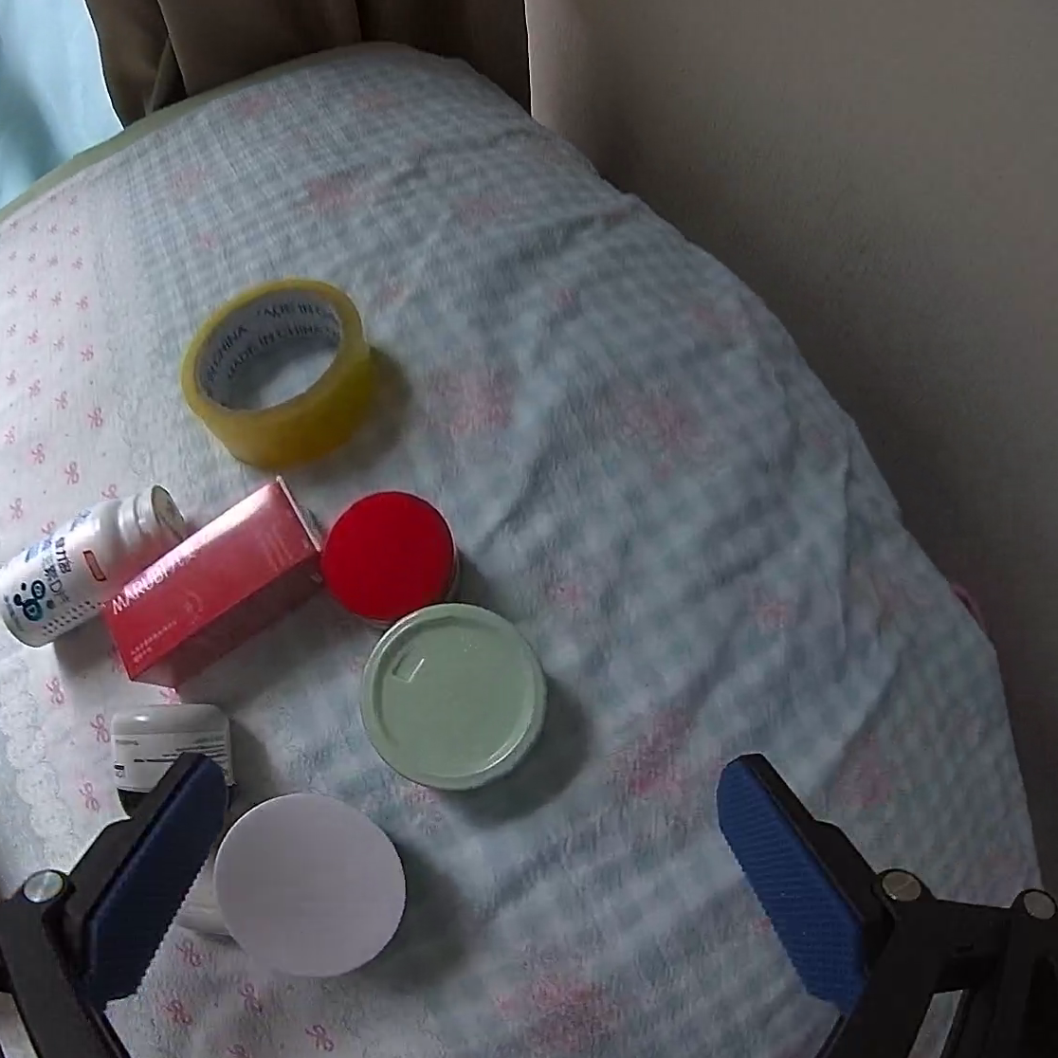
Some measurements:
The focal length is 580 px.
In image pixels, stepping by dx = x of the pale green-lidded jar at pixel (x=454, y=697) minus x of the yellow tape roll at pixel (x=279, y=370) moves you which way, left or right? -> Right
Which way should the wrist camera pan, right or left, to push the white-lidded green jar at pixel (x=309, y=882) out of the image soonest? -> Right
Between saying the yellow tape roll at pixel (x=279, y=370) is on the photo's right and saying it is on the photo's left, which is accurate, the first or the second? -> The second
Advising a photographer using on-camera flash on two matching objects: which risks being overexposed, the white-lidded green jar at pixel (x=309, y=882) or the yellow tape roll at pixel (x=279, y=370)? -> The white-lidded green jar
